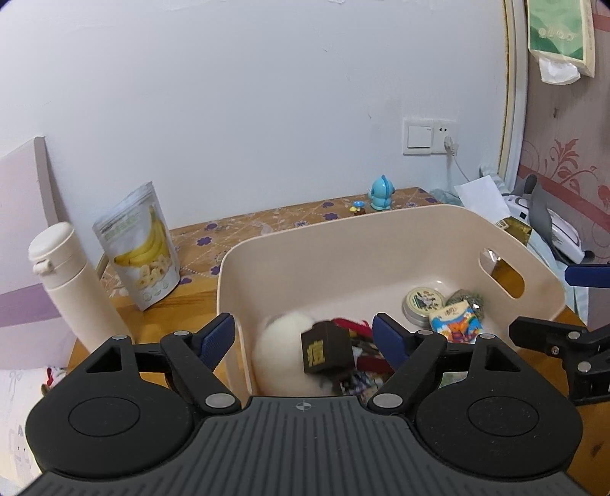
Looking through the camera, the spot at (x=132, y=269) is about 34.4 centimeters away.
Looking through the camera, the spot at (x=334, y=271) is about 32.9 centimeters away.
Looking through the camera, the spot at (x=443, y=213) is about 32.5 centimeters away.
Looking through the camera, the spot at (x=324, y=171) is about 60.2 centimeters away.
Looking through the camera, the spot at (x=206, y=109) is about 46.7 centimeters away.
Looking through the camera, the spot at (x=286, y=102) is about 50.1 centimeters away.
